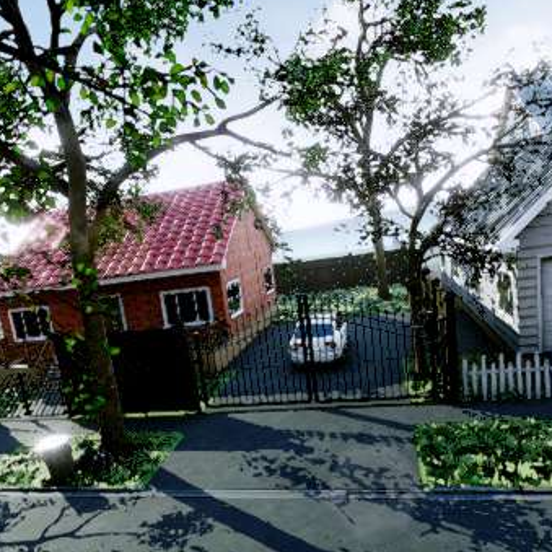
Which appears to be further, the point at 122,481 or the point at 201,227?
the point at 201,227

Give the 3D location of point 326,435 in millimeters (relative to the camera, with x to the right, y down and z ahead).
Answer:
(1108, 3625, 11466)

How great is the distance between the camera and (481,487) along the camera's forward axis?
8727mm

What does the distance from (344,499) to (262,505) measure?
4.71 ft

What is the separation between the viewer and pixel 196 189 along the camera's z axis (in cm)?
2395

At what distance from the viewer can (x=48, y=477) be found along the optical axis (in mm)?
10769

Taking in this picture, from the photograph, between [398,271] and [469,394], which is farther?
[398,271]

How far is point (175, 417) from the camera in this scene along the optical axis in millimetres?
13764

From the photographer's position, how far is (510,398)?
12.4 meters

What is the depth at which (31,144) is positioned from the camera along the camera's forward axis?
647cm

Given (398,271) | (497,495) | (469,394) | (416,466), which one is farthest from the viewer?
(398,271)

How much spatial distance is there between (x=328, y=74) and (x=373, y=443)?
9.39 m

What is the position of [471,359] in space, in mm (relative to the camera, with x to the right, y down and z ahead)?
(5639, 2530, 15623)

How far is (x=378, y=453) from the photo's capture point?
10.3 meters

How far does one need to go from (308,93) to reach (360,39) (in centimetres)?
1097

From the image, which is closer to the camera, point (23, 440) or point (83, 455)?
point (83, 455)

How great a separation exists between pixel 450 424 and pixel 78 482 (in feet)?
26.4

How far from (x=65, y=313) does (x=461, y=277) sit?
55.3 ft

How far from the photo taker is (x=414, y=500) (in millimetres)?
8590

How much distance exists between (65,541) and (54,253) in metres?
15.9

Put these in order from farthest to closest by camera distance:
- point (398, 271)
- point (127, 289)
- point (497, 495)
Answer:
point (398, 271)
point (127, 289)
point (497, 495)

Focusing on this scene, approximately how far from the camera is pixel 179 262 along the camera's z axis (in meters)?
19.1

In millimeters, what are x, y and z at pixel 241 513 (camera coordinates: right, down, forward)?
(-602, 4165, 8593)
